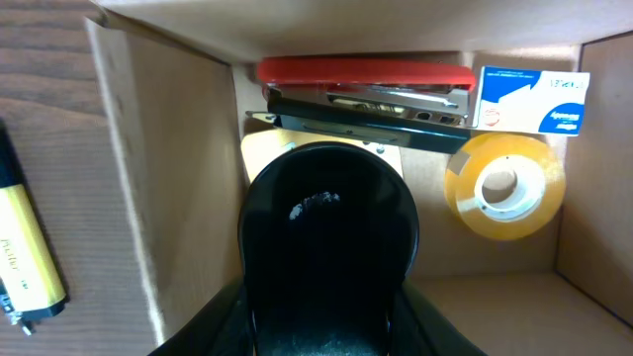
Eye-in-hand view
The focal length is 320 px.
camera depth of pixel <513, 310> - 16.3 cm
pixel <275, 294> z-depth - 8.4 cm
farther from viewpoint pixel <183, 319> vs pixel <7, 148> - pixel <7, 148>
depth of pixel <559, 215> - 17.9 cm
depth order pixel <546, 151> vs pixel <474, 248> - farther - pixel <474, 248>
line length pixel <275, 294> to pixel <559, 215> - 17.5 cm
